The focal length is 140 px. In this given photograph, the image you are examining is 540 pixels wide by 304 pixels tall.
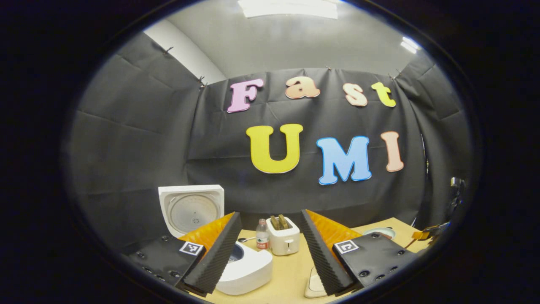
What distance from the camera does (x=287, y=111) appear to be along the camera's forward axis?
2.796 feet

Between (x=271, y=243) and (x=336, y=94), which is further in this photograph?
(x=336, y=94)

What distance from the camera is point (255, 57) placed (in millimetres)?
2189

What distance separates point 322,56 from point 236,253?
10.080ft

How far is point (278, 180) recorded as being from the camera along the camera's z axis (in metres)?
0.783

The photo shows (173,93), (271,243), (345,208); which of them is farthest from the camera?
(173,93)

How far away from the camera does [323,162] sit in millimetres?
752

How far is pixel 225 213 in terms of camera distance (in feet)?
2.608

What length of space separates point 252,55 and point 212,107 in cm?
224.0

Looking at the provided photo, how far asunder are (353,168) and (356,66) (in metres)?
2.452

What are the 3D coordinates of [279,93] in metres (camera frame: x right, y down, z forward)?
(0.062, -0.510, 0.908)

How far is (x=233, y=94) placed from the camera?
1.009 m

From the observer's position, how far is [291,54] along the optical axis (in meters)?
1.920

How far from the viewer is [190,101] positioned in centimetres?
101.1

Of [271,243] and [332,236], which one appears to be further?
[271,243]

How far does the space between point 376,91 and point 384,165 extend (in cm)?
69.9

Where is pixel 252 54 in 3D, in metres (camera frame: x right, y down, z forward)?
(-0.389, -2.398, 2.120)

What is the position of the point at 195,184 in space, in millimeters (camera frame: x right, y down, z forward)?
(-558, 264, 872)

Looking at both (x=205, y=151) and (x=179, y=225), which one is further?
(x=205, y=151)

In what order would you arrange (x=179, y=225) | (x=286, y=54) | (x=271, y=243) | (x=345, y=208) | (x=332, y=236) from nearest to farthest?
(x=332, y=236)
(x=179, y=225)
(x=271, y=243)
(x=345, y=208)
(x=286, y=54)

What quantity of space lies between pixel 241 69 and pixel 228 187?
10.496ft

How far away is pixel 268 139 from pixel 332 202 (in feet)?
1.921

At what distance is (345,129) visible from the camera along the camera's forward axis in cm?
75.7
